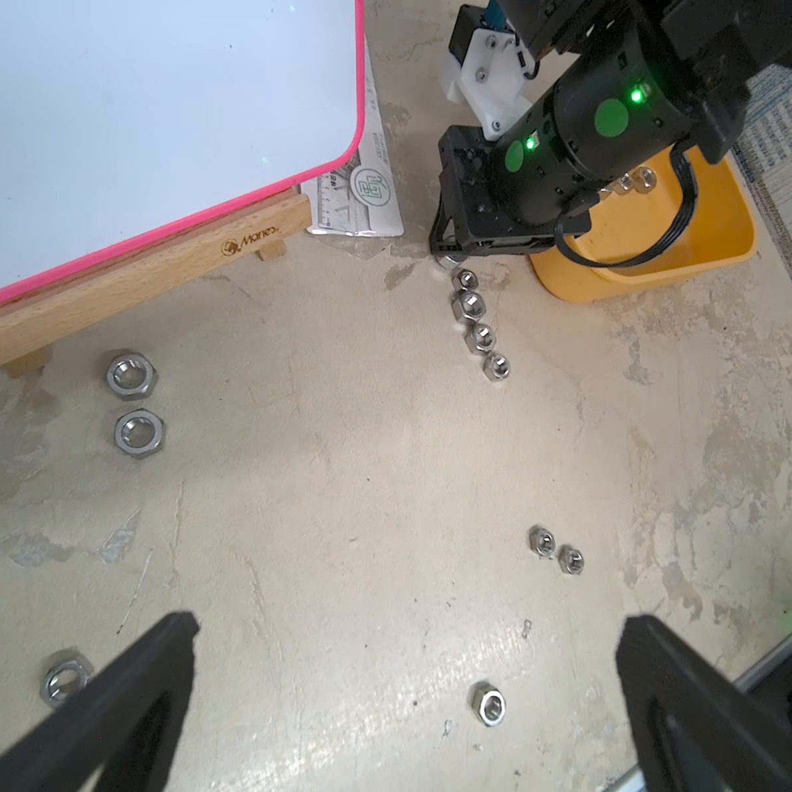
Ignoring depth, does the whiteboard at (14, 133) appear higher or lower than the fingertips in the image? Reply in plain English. The whiteboard at (14, 133) is higher in the image.
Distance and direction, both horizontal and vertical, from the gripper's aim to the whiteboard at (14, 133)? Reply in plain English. The in-plane displacement between the gripper axis and the whiteboard amounts to 0.160 metres left and 0.092 metres up.
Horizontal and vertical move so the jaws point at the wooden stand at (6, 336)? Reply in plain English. To center the wooden stand on the tool axis, the gripper moves 0.185 metres left and 0.017 metres up.
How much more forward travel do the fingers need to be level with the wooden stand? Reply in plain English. Counting only the direction the gripper points, the wooden stand is ahead of the jaw tips by 0.124 metres.
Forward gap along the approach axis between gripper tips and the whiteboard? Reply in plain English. Counting only the direction the gripper points, the whiteboard is ahead of the jaw tips by 0.137 metres.
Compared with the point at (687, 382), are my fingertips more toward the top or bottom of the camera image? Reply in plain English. The fingertips are closer to the bottom edge than the point at (687, 382).
